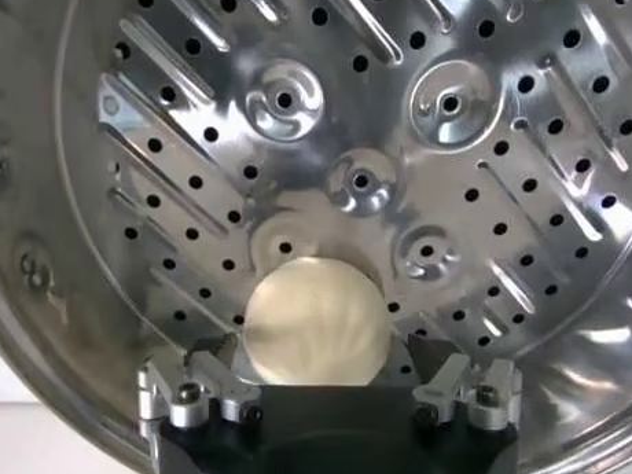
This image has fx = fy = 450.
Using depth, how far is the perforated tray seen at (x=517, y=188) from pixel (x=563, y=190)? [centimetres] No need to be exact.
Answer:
2 centimetres
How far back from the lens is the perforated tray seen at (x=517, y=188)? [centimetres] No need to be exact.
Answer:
21 centimetres
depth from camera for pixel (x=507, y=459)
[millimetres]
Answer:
132 millimetres
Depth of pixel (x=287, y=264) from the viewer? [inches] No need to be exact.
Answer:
9 inches
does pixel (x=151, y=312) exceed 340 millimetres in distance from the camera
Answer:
no
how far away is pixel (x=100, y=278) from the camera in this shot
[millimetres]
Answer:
226 millimetres
